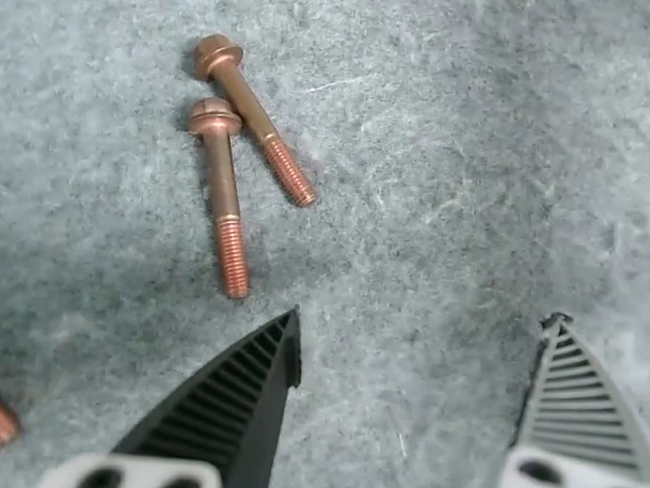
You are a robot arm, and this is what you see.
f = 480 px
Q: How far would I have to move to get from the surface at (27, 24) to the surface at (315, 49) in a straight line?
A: 4.6 in
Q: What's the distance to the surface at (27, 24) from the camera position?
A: 7.7 in
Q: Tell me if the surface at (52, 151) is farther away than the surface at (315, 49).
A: no
